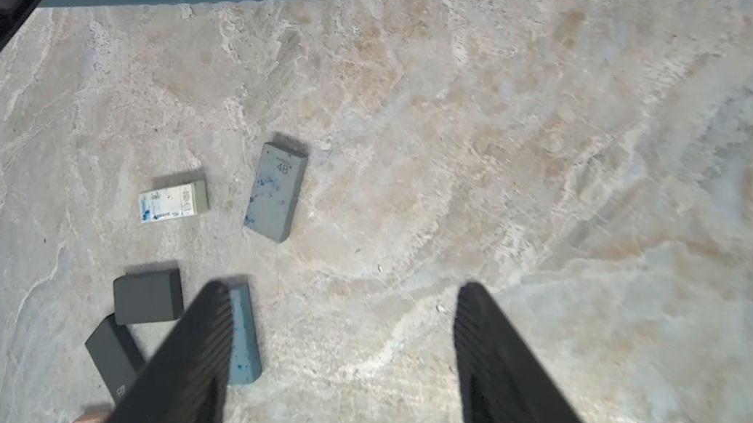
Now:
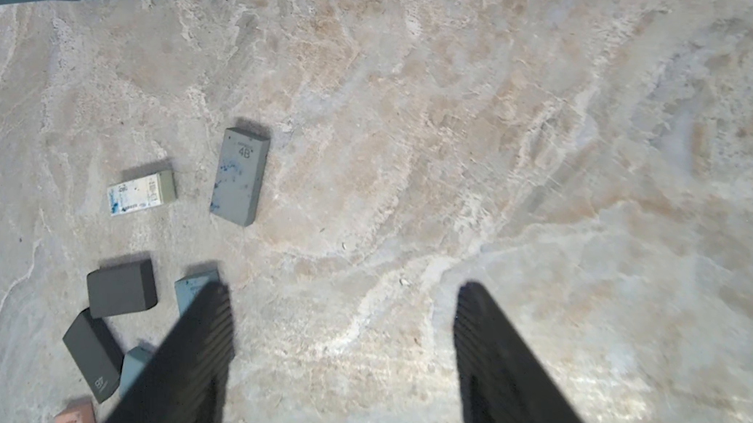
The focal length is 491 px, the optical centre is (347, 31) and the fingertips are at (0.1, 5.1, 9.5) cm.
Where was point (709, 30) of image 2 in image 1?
out of view
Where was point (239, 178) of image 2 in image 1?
[276, 194]
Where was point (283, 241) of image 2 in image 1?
[316, 259]
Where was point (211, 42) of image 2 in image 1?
[252, 55]
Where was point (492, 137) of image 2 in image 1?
[537, 169]
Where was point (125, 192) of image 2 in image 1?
[158, 200]
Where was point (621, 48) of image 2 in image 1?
[672, 88]
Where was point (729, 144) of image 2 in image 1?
out of view
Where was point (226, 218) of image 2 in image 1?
[260, 232]
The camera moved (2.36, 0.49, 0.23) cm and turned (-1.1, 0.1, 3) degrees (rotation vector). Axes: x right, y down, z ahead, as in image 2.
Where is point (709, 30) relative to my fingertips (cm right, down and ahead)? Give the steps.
Match in image 1: out of view, so can't triangulate
Depth by eye ≈ 19.6 cm
Right of the camera = (x - centre x) * depth / focal length = (709 - 347) * 19.6 / 491 = 14.5 cm
Down from the camera = (y - centre y) * depth / focal length = (30 - 31) * 19.6 / 491 = 0.0 cm
From the fingertips = (right, down, depth) - fingertips = (14.5, 0.0, 19.6) - (0.1, 5.1, 9.5) = (14.4, -5.1, 10.1) cm
Between the fingers? no
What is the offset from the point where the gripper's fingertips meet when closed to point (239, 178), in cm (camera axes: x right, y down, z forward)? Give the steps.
Match in image 1: (276, 194)
Lens distortion: small
Corrected for the turn = (276, 194) rotated by (1.1, -0.1, -3) degrees = (284, 187)
Shift in x = 284 - 239 = 45 px
Pixels from centre = 284 - 347 = -63 px
Depth = (focal length * move right - pixels from centre * move ahead) / shift = (491 * 2.36 - (-63) * 0.23) / 45 = (1158.76 - (-14.49)) / 45 = 1173.25 / 45 = 26.1 cm
Right of the camera ≈ -5.7 cm
Down from the camera ≈ 7.3 cm
From the fingertips = (right, down, depth) - fingertips = (-5.7, 7.3, 26.1) - (0.1, 5.1, 9.5) = (-5.8, 2.2, 16.6) cm
Between the fingers? no
